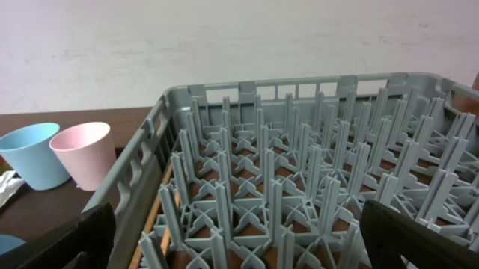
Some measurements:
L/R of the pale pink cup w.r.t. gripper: left
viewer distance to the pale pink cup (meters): 0.315
